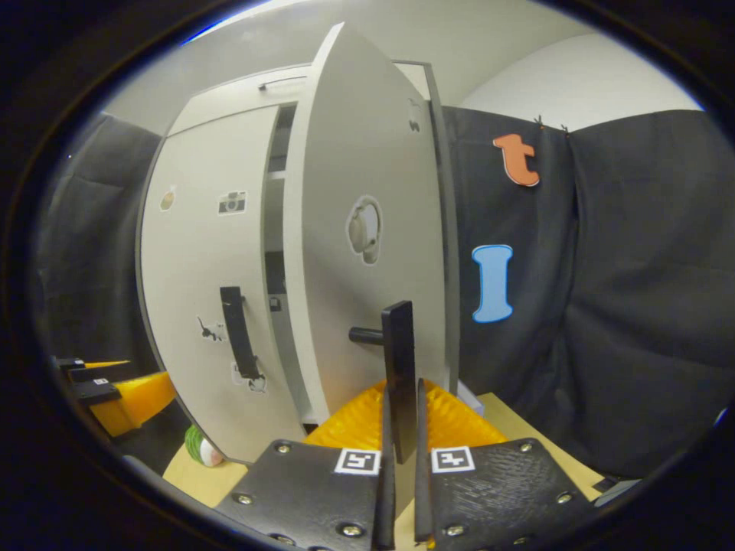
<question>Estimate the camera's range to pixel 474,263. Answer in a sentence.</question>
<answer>Relative to the camera, pixel 474,263 sits at a depth of 806 mm.</answer>
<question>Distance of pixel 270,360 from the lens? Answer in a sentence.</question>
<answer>Relative to the camera, pixel 270,360 sits at a depth of 333 mm.</answer>
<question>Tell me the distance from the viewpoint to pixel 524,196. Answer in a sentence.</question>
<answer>The photo places pixel 524,196 at a depth of 760 mm.</answer>
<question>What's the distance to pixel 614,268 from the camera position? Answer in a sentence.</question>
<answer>From where the picture was taken, pixel 614,268 is about 558 mm away.</answer>
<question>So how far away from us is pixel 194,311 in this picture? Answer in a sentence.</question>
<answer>Seen from the camera, pixel 194,311 lies at a depth of 321 mm.</answer>
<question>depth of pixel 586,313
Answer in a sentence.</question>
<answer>The distance between the camera and pixel 586,313 comes out to 690 mm.</answer>
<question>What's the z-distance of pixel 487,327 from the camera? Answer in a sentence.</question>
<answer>The z-distance from the camera to pixel 487,327 is 842 mm.</answer>
